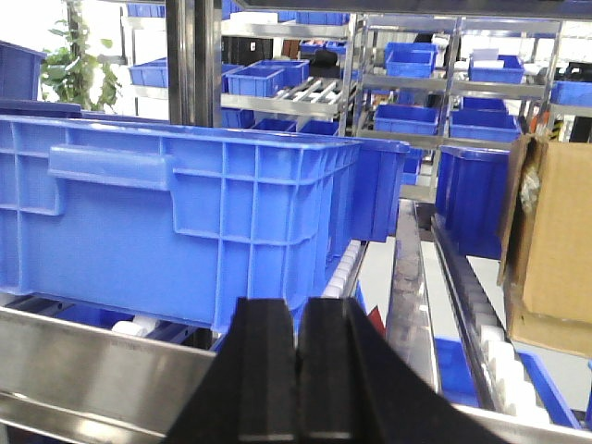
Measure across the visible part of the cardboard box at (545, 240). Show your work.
True size ≈ 19.3 cm
Edges: (545, 140), (545, 346)
Apparent size = 346 - 140 = 206 px
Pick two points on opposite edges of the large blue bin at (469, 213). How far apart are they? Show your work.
True size ≈ 17.7 cm
Edges: (466, 254), (474, 148)
Apparent size = √((474 - 466)² + (254 - 148)²) = 106 px
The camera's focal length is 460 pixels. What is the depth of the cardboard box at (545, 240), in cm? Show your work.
Distance = focal length × true size / apparent size = 460 × 19.3 / 206 = 43.1 cm
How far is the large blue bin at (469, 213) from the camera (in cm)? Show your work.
Distance = focal length × true size / apparent size = 460 × 17.7 / 106 = 76.8 cm
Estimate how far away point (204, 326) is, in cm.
39.2
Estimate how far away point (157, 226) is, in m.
0.380
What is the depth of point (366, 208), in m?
0.776
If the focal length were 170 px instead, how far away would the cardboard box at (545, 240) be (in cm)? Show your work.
Distance = focal length × true size / apparent size = 170 × 19.3 / 206 = 15.9 cm
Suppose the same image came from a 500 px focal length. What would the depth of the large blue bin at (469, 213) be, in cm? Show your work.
Distance = focal length × true size / apparent size = 500 × 17.7 / 106 = 83.5 cm
